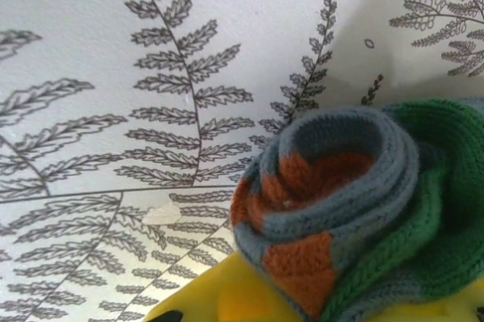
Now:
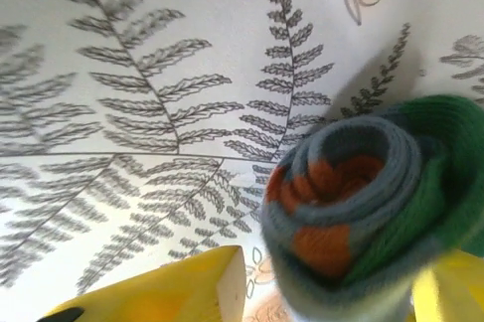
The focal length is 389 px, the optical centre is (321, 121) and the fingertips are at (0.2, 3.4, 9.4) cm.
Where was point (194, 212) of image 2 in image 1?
[105, 266]
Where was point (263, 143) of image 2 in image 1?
[174, 164]
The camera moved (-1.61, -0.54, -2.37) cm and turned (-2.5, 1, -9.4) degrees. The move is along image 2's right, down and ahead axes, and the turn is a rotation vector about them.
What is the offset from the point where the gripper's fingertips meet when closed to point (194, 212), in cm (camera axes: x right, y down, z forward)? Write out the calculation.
Same point in image 1: (105, 266)
Lens distortion: small
Corrected for the turn = (105, 266) rotated by (2.5, -1, 9.4) degrees = (80, 211)
Parallax in x = 80 - 194 = -114 px
Pixels from centre = 80 - 321 = -241 px
Depth = (focal length × move right - pixels from centre × move ahead) / parallax = (389 × (-1.61) - (-241) × (-2.37)) / (-114) = (-626.29 - 571.17) / (-114) = -1197.46 / (-114) = 10.5 cm
Right of the camera = (x - centre x) × depth / focal length = (194 - 321) × 10.5 / 389 = -3.4 cm
Down from the camera = (y - centre y) × depth / focal length = (212 - 121) × 10.5 / 389 = 2.5 cm
Offset = (right, down, depth) - fingertips = (-3.4, 2.5, 10.5) - (0.2, 3.4, 9.4) = (-3.6, -0.9, 1.1) cm
Between the fingers? maybe
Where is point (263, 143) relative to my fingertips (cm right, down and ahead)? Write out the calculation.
Same point in image 1: (174, 164)
Lens distortion: small
Corrected for the turn = (174, 164) rotated by (2.5, -1, 9.4) degrees = (163, 122)
Parallax in x = 163 - 263 = -100 px
Pixels from centre = 163 - 321 = -158 px
Depth = (focal length × move right - pixels from centre × move ahead) / parallax = (389 × (-1.61) - (-158) × (-2.37)) / (-100) = (-626.29 - 374.46) / (-100) = -1000.75 / (-100) = 10.0 cm
Right of the camera = (x - centre x) × depth / focal length = (263 - 321) × 10.0 / 389 = -1.5 cm
Down from the camera = (y - centre y) × depth / focal length = (143 - 121) × 10.0 / 389 = 0.6 cm
Offset = (right, down, depth) - fingertips = (-1.5, 0.6, 10.0) - (0.2, 3.4, 9.4) = (-1.7, -2.8, 0.6) cm
Between the fingers? no
